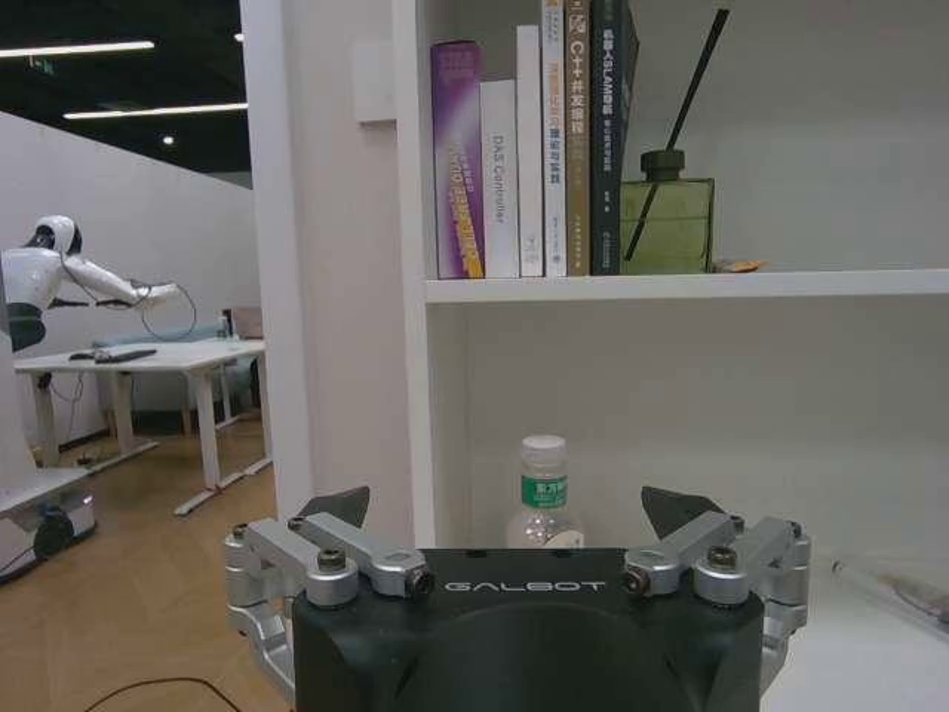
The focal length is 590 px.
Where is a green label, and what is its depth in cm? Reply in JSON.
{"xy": [539, 493], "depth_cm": 50.2}
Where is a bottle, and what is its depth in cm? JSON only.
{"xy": [541, 525], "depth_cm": 50.3}
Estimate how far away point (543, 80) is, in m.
0.487
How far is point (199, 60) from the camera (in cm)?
568.9
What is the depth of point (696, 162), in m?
0.656
